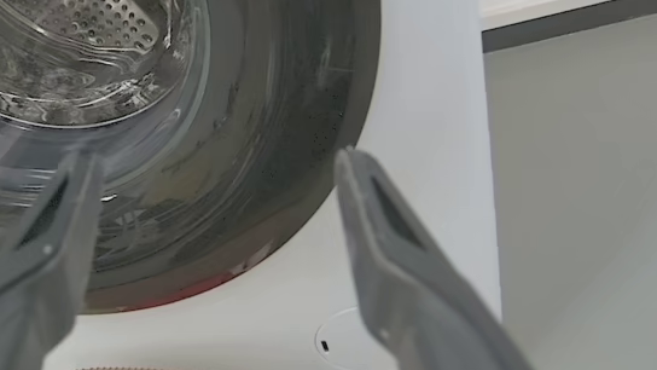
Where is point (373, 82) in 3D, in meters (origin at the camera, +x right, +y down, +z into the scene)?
(0.025, -0.060, 0.357)

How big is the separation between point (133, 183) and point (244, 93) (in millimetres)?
125

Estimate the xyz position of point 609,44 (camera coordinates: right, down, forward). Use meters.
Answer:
(0.455, -0.235, 1.067)

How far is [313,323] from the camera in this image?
588mm

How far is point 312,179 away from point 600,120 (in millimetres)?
658

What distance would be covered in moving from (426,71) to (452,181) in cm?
10.4

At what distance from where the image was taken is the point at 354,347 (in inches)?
24.27

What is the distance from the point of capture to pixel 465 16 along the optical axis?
392 millimetres

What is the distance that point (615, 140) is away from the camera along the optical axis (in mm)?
891

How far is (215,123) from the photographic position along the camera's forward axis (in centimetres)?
40.8

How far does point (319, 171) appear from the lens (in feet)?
1.315

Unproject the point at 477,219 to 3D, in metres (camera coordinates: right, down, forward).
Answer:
(0.116, 0.026, 0.516)

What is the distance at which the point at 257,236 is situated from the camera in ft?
1.441

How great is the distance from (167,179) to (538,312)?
1.506ft

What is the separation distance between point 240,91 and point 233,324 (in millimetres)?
280

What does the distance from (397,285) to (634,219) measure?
0.773 m

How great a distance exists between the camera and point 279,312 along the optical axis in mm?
576

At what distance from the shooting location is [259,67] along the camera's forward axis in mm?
369

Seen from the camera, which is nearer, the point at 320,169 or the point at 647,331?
the point at 320,169

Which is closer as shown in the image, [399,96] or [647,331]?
[399,96]
